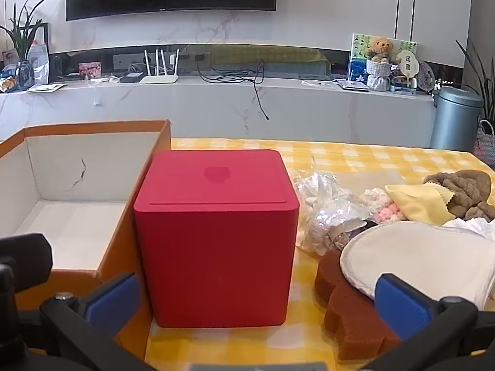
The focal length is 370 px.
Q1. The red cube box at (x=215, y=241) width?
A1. roughly 0.110 metres

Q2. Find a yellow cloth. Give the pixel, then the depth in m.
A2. (x=420, y=202), 0.399 metres

